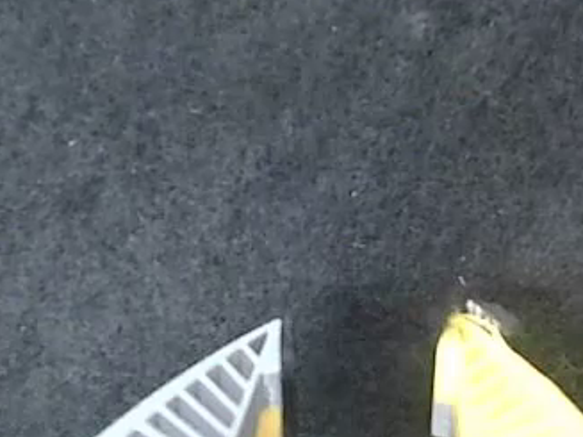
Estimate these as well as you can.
The point at column 512, row 86 sits 123 mm from the camera.
The depth of the point at column 152, row 436 is 100 mm.
The distance between the lens and the point at column 68, row 382 is 138 mm.
The point at column 22, row 339 has a depth from the camera of 138 mm.
Straight-line distance, the point at column 152, row 436 to the point at column 275, row 68: 59 mm.
Going straight from the point at column 68, row 382 to the point at column 512, row 86 covers 87 mm.
Measured from the camera, the point at column 275, row 68 is 128 mm away.
